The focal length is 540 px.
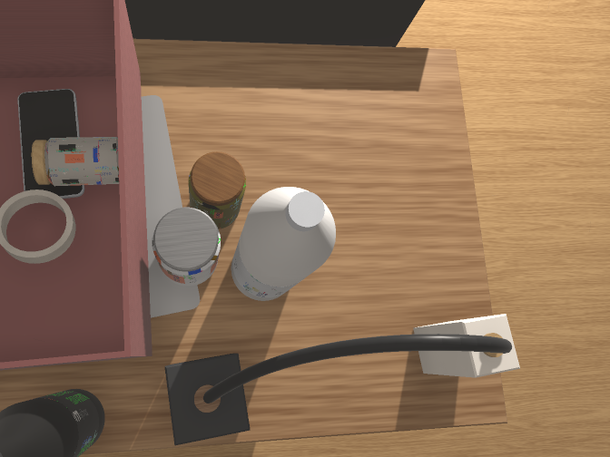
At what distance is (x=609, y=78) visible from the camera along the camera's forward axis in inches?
71.37

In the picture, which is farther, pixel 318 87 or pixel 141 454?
pixel 141 454

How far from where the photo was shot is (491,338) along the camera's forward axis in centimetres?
45.1

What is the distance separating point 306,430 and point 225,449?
0.725 m

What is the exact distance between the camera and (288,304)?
727 mm

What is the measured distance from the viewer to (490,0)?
1.798m

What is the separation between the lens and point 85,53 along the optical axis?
27.05 inches

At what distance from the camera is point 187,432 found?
0.548 meters

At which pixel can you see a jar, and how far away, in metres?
(217, 187), 0.613 metres

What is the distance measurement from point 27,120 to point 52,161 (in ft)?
0.369

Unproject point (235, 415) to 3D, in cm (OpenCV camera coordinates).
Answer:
(-7.3, 19.7, 56.0)

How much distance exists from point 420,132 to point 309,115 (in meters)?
0.173

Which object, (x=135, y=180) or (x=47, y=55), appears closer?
(x=135, y=180)

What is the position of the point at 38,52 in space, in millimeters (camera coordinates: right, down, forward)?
(-343, -227, 672)

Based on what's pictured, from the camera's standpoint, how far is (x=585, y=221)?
5.481 ft

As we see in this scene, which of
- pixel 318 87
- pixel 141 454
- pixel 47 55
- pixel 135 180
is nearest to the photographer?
pixel 135 180

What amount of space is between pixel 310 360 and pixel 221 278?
28.0 cm

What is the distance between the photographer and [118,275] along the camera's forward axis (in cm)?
69.0
